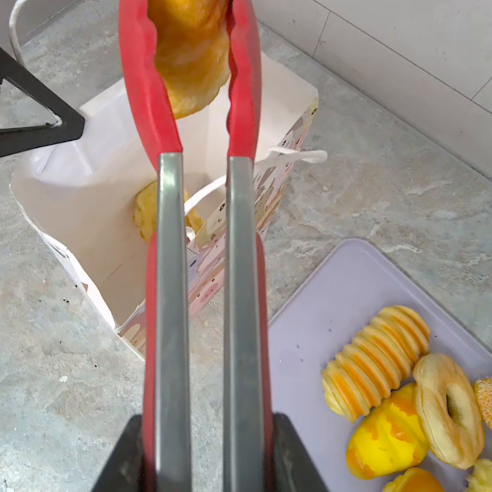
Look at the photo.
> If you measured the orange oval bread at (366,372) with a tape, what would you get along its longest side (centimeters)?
14.7 centimeters.
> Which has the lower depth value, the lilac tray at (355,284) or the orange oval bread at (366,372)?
The orange oval bread.
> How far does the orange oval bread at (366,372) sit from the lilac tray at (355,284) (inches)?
4.3 inches.
